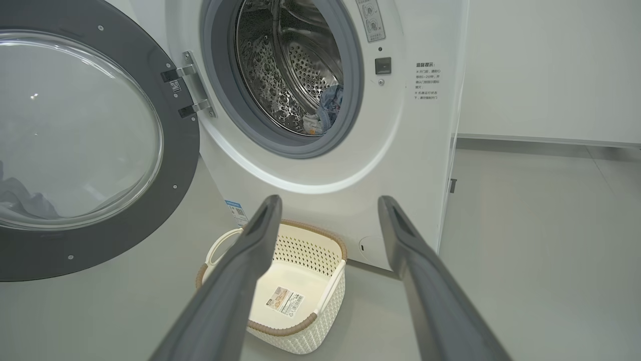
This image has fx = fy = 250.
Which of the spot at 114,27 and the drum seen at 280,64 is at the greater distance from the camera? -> The drum seen at 280,64 is further away.
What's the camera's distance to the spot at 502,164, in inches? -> Looks like 34.6 in.
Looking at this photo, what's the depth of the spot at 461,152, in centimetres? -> It's roughly 99.0 cm from the lens.
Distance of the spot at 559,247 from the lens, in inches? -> Close to 22.1 in.
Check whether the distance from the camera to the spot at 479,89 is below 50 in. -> yes
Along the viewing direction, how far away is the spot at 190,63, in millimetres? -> The spot at 190,63 sits about 470 mm away.
